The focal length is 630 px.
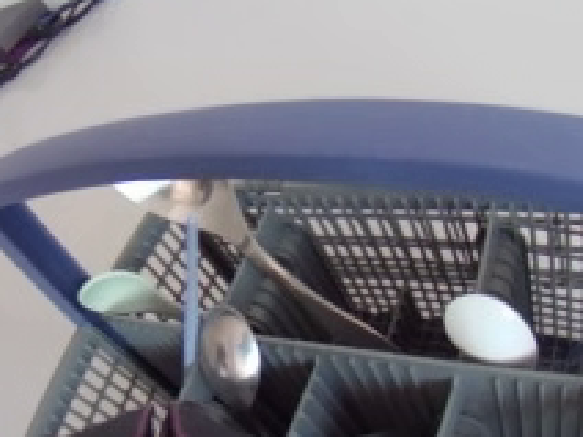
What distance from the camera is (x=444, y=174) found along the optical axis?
0.370ft

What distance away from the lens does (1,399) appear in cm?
42.4

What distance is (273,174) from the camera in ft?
0.43

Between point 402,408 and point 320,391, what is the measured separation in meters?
0.03

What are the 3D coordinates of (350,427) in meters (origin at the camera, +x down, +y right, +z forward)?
(0.080, 0.025, 0.234)

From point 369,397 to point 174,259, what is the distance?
0.12 m

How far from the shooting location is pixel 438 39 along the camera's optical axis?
49.2 centimetres

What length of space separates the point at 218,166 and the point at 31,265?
0.12 meters

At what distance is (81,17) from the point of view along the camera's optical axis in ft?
2.95

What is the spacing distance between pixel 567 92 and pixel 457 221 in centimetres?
21.5

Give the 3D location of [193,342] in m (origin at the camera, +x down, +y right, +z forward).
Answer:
(0.046, -0.036, 0.227)

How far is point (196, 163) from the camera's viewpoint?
5.38 inches

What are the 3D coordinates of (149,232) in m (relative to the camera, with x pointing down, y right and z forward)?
(0.006, -0.066, 0.289)

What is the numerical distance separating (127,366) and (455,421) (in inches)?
6.04

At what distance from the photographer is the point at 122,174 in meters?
0.15

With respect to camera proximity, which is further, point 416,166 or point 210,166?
point 210,166

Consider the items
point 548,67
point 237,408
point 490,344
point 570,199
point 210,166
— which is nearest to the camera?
point 570,199

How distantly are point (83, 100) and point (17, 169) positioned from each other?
564mm

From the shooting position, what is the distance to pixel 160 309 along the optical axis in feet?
0.87

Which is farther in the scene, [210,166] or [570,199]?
[210,166]

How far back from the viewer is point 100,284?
0.25 meters

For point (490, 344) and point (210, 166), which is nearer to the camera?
point (210, 166)

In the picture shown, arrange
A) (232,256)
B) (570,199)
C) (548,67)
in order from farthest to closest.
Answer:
(548,67), (232,256), (570,199)
